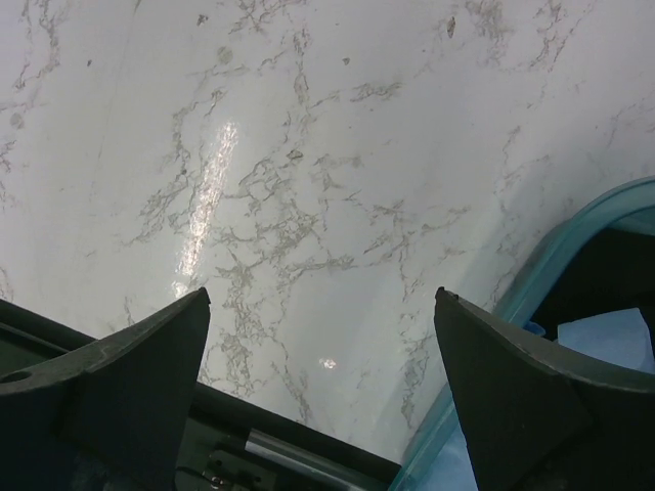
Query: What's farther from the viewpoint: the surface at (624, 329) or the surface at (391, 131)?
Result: the surface at (391, 131)
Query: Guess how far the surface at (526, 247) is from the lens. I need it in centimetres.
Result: approximately 32.0 centimeters
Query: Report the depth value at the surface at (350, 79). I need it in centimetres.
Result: approximately 30.9 centimeters
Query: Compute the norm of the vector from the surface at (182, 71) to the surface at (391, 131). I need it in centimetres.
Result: approximately 17.5 centimeters
